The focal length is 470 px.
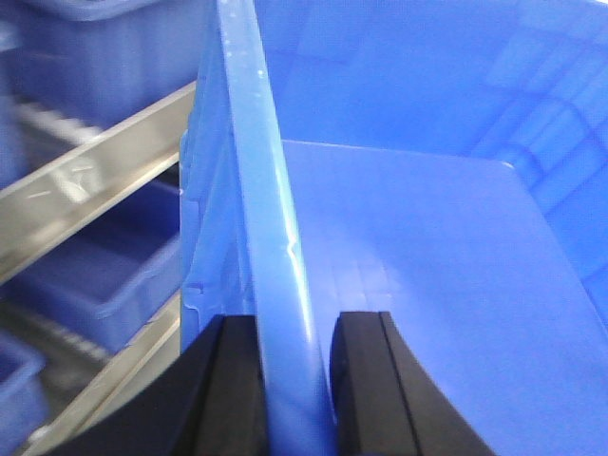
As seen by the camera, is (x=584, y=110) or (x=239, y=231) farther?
(x=584, y=110)

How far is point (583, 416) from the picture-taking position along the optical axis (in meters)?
0.31

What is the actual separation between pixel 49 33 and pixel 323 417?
53.9 centimetres

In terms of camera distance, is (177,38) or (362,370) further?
(177,38)

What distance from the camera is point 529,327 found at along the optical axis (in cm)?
34.0

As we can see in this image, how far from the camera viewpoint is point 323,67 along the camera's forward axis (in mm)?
304

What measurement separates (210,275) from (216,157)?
48 mm

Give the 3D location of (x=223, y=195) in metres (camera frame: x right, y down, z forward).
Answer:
(-0.024, -0.004, 0.164)

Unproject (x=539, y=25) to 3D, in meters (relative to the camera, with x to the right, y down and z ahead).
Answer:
(0.169, -0.126, 0.325)

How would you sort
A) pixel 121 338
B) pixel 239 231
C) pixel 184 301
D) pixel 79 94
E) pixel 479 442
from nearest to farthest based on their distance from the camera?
pixel 479 442 → pixel 239 231 → pixel 184 301 → pixel 79 94 → pixel 121 338

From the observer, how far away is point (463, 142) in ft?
1.29

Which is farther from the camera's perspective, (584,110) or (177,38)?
(177,38)

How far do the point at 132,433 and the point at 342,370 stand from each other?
0.04 m

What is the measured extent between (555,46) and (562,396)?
238 millimetres

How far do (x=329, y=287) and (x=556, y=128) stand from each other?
231 mm

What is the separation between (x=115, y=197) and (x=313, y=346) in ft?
1.87

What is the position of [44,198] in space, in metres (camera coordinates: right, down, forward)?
(-0.261, -0.010, 0.496)

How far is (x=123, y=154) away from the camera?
0.58 metres

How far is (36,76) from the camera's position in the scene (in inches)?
22.45

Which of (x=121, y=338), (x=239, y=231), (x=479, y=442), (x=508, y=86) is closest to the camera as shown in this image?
(x=479, y=442)

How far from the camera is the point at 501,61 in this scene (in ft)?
1.05

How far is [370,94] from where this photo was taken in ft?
1.09

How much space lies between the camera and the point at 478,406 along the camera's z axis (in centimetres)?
28.8
